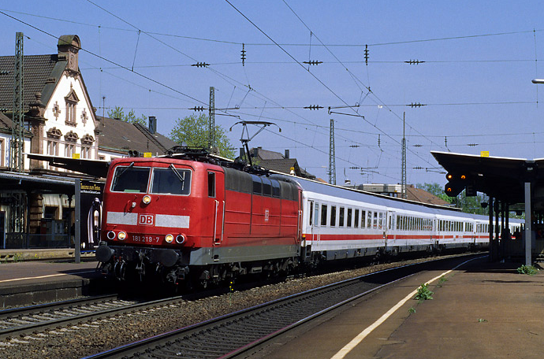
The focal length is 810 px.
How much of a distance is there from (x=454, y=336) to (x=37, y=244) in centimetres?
3618

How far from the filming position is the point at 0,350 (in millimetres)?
11944

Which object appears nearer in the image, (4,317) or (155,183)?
(4,317)

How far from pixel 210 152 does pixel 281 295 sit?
4.44 metres

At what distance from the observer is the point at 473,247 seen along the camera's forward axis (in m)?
72.0

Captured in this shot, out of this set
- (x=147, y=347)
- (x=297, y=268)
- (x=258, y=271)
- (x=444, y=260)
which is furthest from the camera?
(x=444, y=260)

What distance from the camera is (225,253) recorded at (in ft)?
68.1

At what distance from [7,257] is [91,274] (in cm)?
1489

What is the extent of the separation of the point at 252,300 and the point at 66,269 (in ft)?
25.0

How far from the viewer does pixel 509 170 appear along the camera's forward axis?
1248 inches

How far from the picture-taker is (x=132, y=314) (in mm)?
16709

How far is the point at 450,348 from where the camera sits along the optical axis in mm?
11256

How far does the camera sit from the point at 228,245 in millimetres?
20888

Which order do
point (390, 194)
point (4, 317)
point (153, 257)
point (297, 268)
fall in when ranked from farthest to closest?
point (390, 194) → point (297, 268) → point (153, 257) → point (4, 317)

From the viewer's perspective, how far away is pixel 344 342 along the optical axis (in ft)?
40.6

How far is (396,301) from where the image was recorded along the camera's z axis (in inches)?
759

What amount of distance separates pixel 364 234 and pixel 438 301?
19.3m

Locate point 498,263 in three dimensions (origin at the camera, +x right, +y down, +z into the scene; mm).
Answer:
(10986, 4066, 39481)

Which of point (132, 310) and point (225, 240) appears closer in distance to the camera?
point (132, 310)

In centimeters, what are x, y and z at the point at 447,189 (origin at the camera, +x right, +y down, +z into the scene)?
(657, 37, 3043)

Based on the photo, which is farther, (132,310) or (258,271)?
(258,271)

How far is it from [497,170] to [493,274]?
4.55 metres

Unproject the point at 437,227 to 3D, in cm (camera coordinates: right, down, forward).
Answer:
(1186, 341, 5811)
